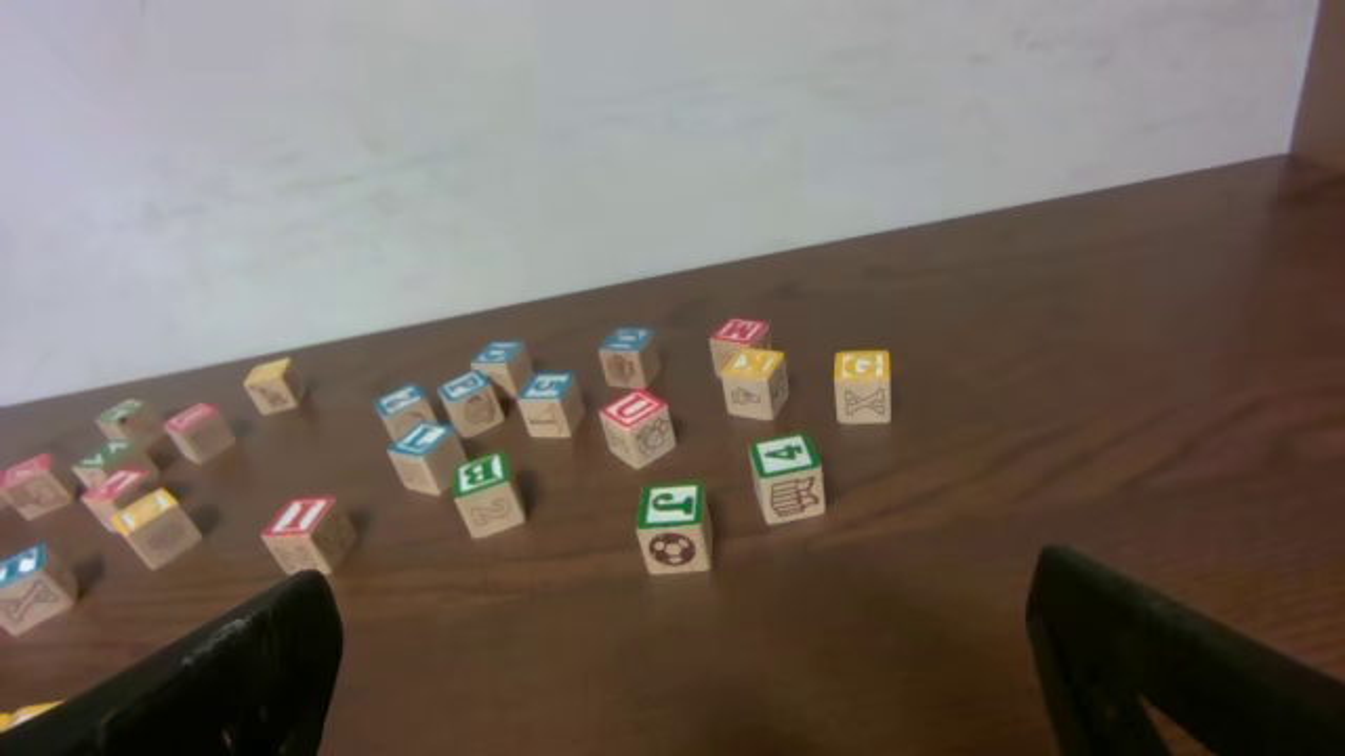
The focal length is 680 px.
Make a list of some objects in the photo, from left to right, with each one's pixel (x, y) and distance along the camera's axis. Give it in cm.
wooden alphabet block: [34, 488]; 46.5 cm
wooden alphabet block: [135, 421]; 52.2 cm
wooden alphabet block: [156, 528]; 39.2 cm
wooden alphabet block: [200, 431]; 48.6 cm
wooden alphabet block: [274, 387]; 52.6 cm
wooden alphabet block: [316, 532]; 35.6 cm
wooden alphabet block: [406, 408]; 44.4 cm
wooden alphabet block: [427, 458]; 39.3 cm
wooden alphabet block: [469, 400]; 44.3 cm
wooden alphabet block: [486, 496]; 35.6 cm
wooden alphabet block: [507, 366]; 47.3 cm
wooden alphabet block: [551, 406]; 42.3 cm
wooden alphabet block: [629, 358]; 45.2 cm
wooden alphabet block: [637, 427]; 38.0 cm
wooden alphabet block: [673, 528]; 30.7 cm
wooden alphabet block: [734, 337]; 44.0 cm
wooden alphabet block: [755, 383]; 39.8 cm
wooden alphabet block: [789, 477]; 32.2 cm
wooden alphabet block: [862, 379]; 37.5 cm

